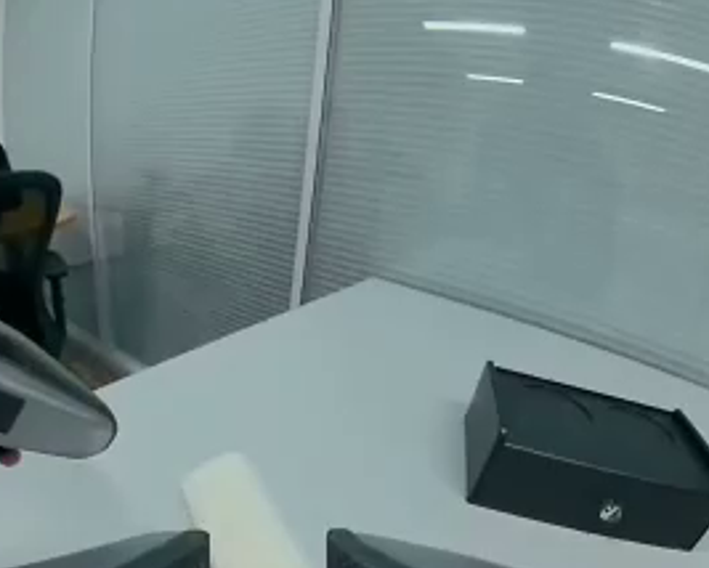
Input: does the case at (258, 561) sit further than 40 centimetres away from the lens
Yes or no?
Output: No
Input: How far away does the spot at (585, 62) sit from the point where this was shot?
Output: Approximately 77.3 centimetres
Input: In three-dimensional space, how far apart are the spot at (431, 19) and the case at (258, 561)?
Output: Approximately 106.4 centimetres
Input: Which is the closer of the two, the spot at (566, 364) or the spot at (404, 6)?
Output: The spot at (566, 364)
